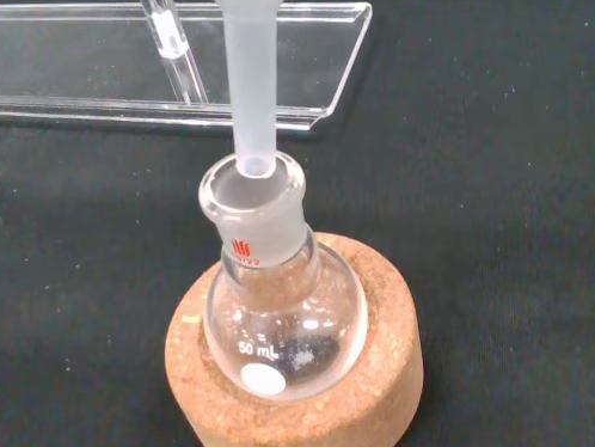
What's the distance to pixel (387, 72) from the camera position? (in inches) Reply in plain English.

Close to 14.1 inches.

What's the distance to pixel (562, 415) from the camera position? (in inches) Reply in plain English.

Close to 8.7 inches.

What's the distance to pixel (575, 267) from the camera position? (in inches) Reply in plain English.

Close to 10.1 inches.

What's the distance to pixel (170, 204) from the camera position? (in inches) Reply in plain English.

Close to 12.5 inches.

What's the distance to pixel (289, 183) from the camera position? (in inches) Reply in plain English.

Close to 7.0 inches.

What's the distance to pixel (550, 44) from the camera position? (in inches) Reply in plain English.

Close to 13.7 inches.

Looking at this photo, what's the depth of pixel (546, 438)? (in inches) Reply in plain English.

That's 8.5 inches.

Quick check: how far is pixel (546, 438) from pixel (550, 44)? (in inches) Reply in plain English.

About 8.1 inches.

